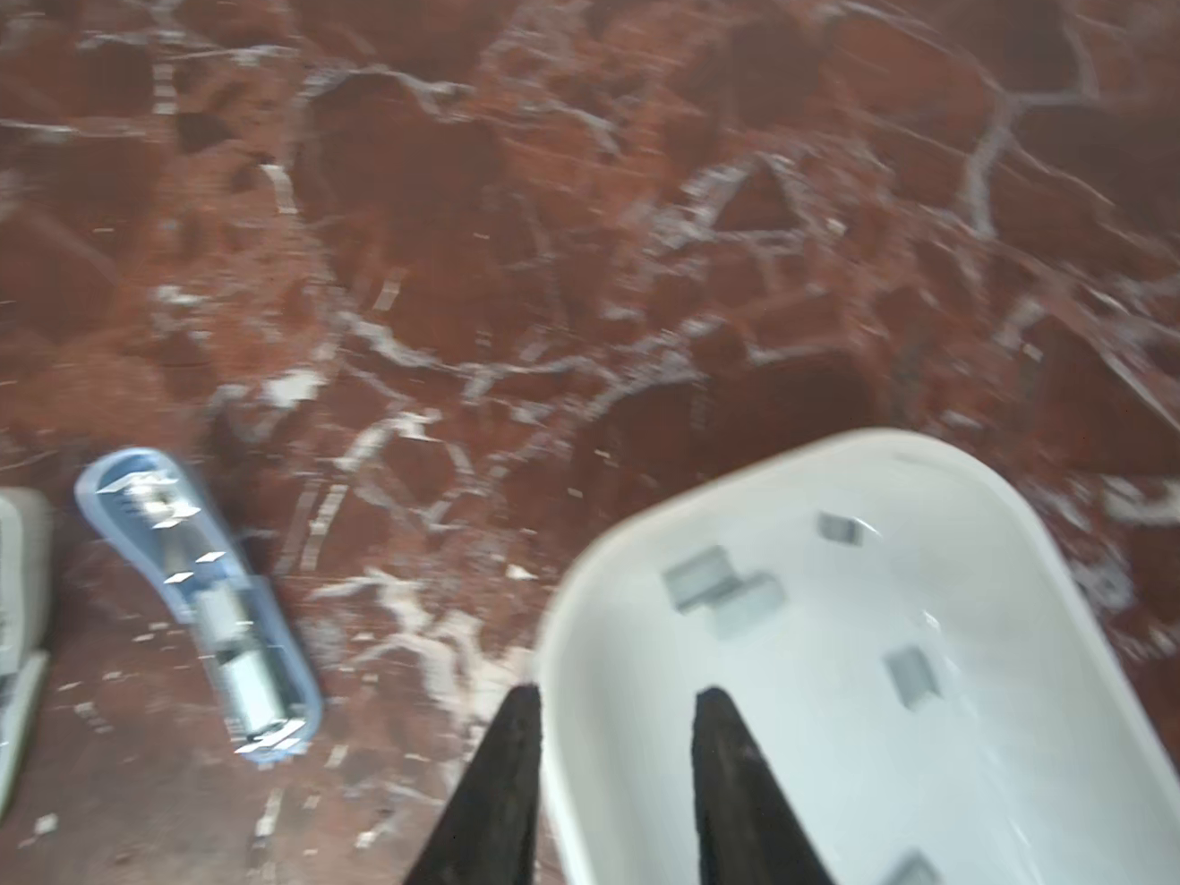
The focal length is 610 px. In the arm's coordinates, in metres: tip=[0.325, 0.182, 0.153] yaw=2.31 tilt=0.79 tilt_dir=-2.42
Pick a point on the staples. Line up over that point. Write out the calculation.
Staples: at (702, 577)
Going straight down, the gripper lands at: (598, 641)
Error right in the image ≈ 0.040 m
Error up in the image ≈ 0.022 m
Image right, in the arm's axes = (cos(yaw), sin(yaw)) = (cos(2.31), sin(2.31)) = (-0.674, 0.739)
Image up, in the arm's axes = (-sin(yaw), cos(yaw)) = (-0.739, -0.674)
Move = error right * image right + error up * image up = 0.040 * (-0.674, 0.739) + 0.022 * (-0.739, -0.674) = (-0.043, 0.015) m
Goal = tip + move = (0.325, 0.182) + (-0.043, 0.015) = (0.282, 0.197) m
Distance to move = sqrt((-0.043)^2 + 0.015^2) = 0.046 m
Lined up before moving (within 0.02 m)? 0.046 >= 0.02, so no
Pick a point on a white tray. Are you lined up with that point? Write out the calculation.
White tray: at (830, 617)
Going straight down, the gripper lands at: (598, 641)
Error right in the image ≈ 0.090 m
Error up in the image ≈ 0.008 m
Image right, in the arm's axes = (cos(yaw), sin(yaw)) = (cos(2.31), sin(2.31)) = (-0.674, 0.739)
Image up, in the arm's axes = (-sin(yaw), cos(yaw)) = (-0.739, -0.674)
Move = error right * image right + error up * image up = 0.090 * (-0.674, 0.739) + 0.008 * (-0.739, -0.674) = (-0.067, 0.061) m
Goal = tip + move = (0.325, 0.182) + (-0.067, 0.061) = (0.258, 0.243) m
Distance to move = sqrt((-0.067)^2 + 0.061^2) = 0.091 m
Lined up (within 0.02 m)? 0.091 >= 0.02, so no
